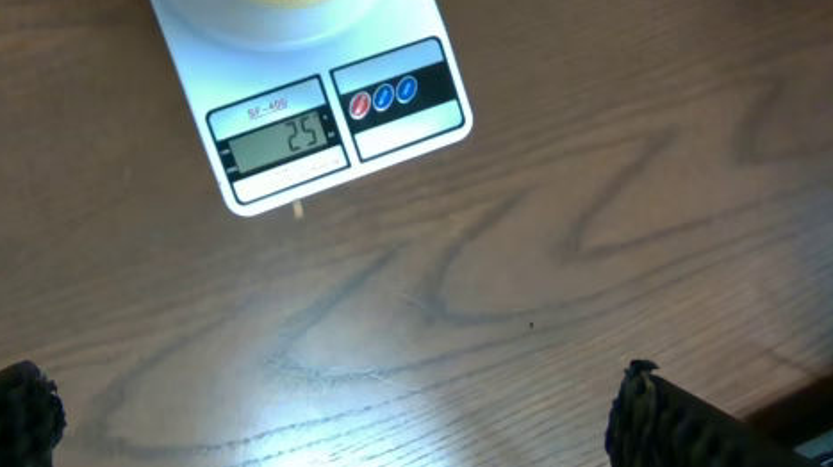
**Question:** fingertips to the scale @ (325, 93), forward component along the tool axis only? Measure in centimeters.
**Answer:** 25.2

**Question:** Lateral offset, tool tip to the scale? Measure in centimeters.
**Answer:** 0.8 to the left

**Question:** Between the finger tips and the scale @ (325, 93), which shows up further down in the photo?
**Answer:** the finger tips

